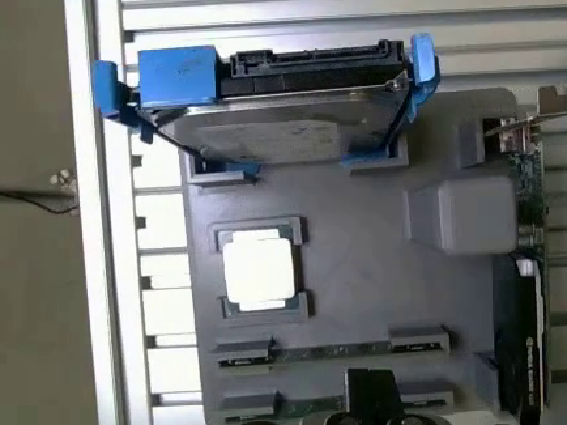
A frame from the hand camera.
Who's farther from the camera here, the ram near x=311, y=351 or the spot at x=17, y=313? The spot at x=17, y=313.
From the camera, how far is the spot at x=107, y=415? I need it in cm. Approximately 34.9 centimetres.
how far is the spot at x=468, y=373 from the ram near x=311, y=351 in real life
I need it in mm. Approximately 103 millimetres.
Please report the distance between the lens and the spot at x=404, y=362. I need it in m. Approximately 0.323 metres.
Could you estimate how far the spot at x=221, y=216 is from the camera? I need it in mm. Approximately 336 millimetres.
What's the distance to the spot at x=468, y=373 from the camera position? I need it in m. Approximately 0.319 metres.
